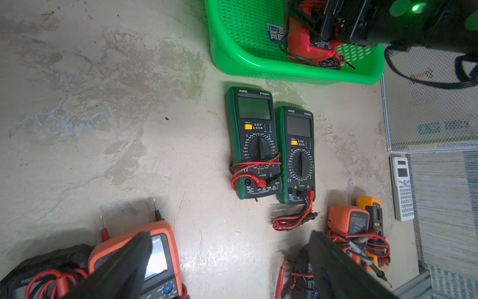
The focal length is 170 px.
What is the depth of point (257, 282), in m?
0.28
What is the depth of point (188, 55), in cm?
26.8
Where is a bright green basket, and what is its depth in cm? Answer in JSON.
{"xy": [244, 54], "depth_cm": 19.6}
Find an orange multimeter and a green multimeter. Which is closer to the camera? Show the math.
Orange multimeter: at (161, 284), depth ≈ 18.2 cm
Green multimeter: at (294, 119), depth ≈ 31.4 cm
Comparison: 18.2 < 31.4
Answer: orange multimeter
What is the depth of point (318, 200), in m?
0.35
